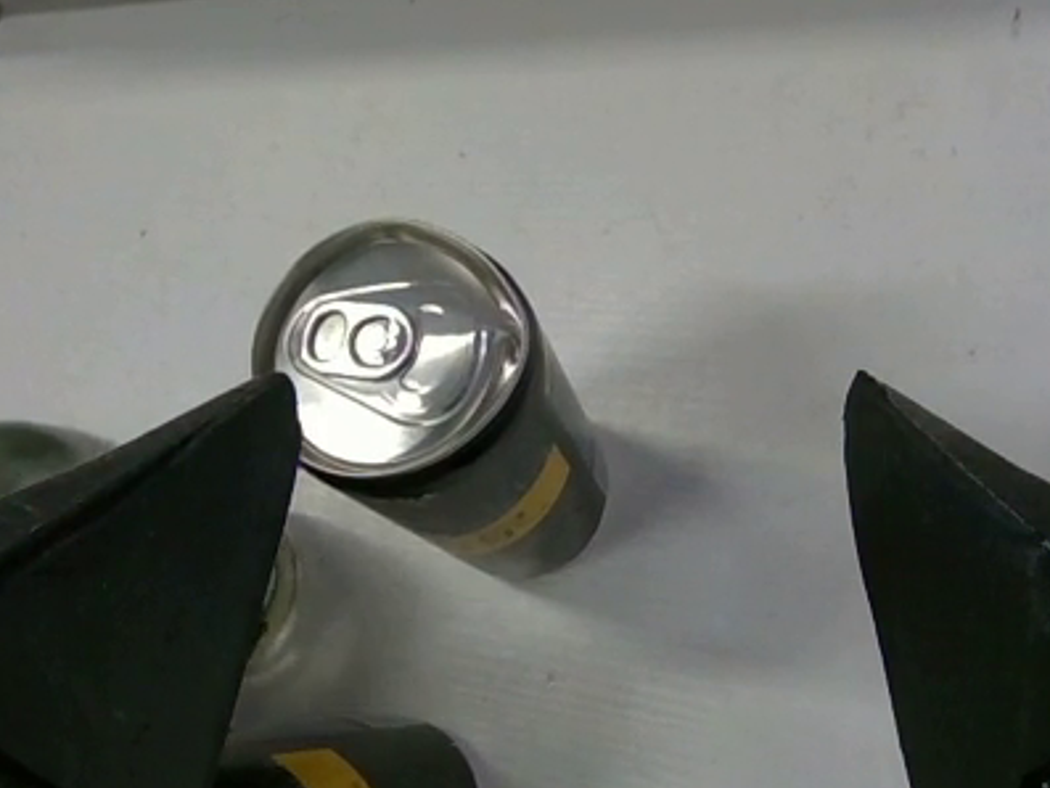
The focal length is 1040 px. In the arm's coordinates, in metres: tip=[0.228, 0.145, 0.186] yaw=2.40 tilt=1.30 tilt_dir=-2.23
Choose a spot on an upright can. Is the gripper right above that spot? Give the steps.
Upright can: at (429, 390)
Spot straight below the gripper: (763, 575)
Gap right in the image: about -0.040 m
Gap up in the image: about 0.017 m
Image right, in the arm's axes = (cos(yaw), sin(yaw)) = (cos(2.40), sin(2.40)) = (-0.737, 0.675)
Image up, in the arm's axes = (-sin(yaw), cos(yaw)) = (-0.675, -0.737)
Move = gap right * image right + gap up * image up = -0.040 * (-0.737, 0.675) + 0.017 * (-0.675, -0.737) = (0.018, -0.040) m
Target = tip + move = (0.228, 0.145) + (0.018, -0.040) = (0.246, 0.105) m
Length of the move = sqrt(0.018^2 + (-0.040)^2) = 0.044 m
Lined up (within 0.02 m)? 0.044 >= 0.02, so no
